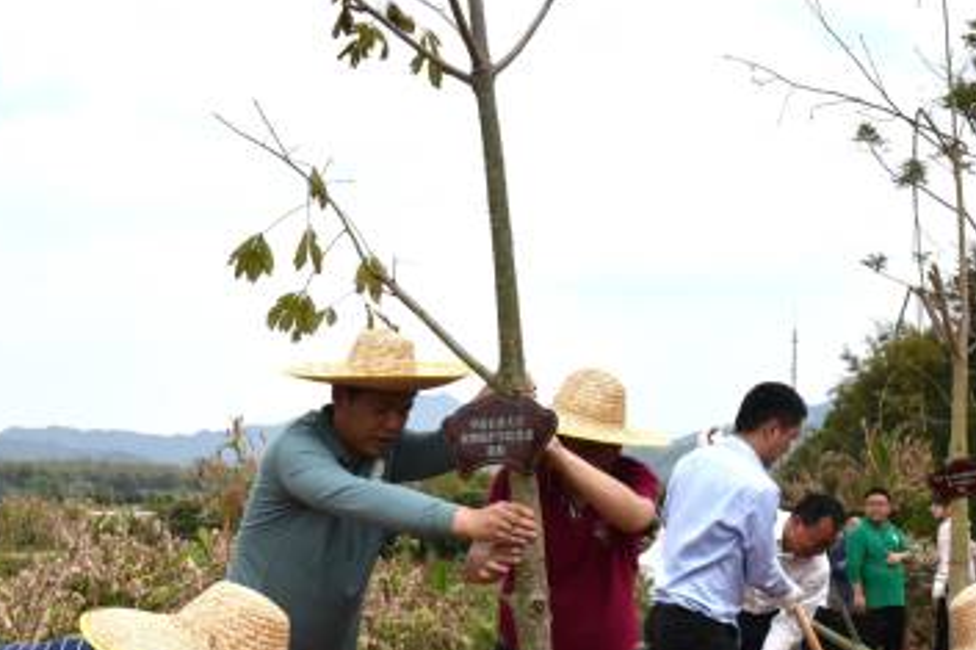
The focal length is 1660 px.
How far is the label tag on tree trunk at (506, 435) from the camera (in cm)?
303.7
